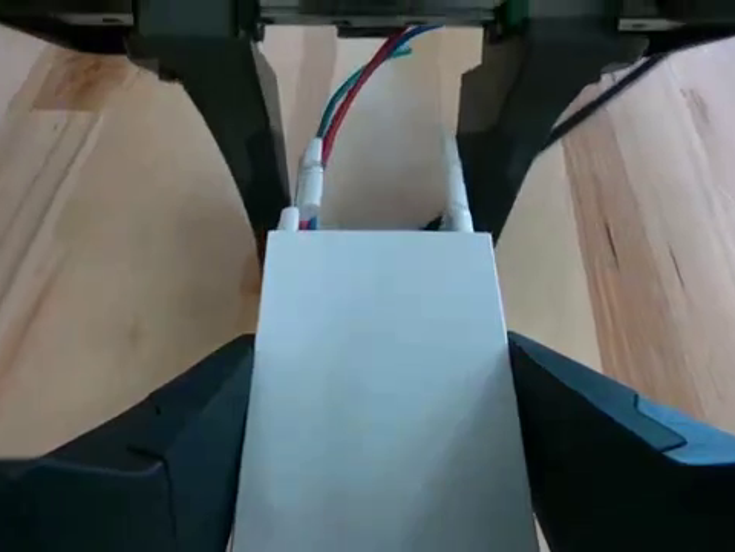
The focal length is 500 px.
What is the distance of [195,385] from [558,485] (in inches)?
2.47

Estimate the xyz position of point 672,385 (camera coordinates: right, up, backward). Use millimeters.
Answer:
(88, -32, -147)

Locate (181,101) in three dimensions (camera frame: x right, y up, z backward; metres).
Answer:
(-0.080, 0.075, -0.210)

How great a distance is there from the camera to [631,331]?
15.6cm

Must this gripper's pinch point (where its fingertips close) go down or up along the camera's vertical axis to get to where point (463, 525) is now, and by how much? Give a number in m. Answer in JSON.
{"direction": "down", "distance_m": 0.023}

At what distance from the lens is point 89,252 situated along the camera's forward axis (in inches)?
6.63

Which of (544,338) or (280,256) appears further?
(544,338)

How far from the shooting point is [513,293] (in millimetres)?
163

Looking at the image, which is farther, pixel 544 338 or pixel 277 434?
pixel 544 338

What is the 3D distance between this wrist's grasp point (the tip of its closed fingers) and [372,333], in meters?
0.014

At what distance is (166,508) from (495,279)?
0.243ft

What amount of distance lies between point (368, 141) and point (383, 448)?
14.2cm

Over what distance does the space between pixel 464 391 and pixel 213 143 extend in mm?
151

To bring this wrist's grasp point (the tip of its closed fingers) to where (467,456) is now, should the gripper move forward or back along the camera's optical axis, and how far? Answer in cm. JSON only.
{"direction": "back", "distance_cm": 2.1}

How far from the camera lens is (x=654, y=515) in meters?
0.065

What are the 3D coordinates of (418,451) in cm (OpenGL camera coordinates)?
(0.9, -3.1, -8.8)

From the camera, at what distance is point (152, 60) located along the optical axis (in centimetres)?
12.5

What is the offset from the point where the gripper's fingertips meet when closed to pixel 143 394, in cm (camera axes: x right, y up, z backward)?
(-7.1, -1.6, -3.3)

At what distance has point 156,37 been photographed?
12.0cm

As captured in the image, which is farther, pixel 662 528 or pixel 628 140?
pixel 628 140

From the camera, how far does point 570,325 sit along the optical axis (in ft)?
0.515

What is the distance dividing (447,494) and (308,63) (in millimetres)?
195

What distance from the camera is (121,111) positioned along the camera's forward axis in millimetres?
205

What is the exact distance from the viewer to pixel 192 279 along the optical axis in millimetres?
163

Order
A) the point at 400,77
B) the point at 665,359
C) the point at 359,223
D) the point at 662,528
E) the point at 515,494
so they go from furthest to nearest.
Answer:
1. the point at 400,77
2. the point at 359,223
3. the point at 665,359
4. the point at 515,494
5. the point at 662,528

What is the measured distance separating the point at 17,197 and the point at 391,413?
17.2cm

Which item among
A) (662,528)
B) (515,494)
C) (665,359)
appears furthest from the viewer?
(665,359)
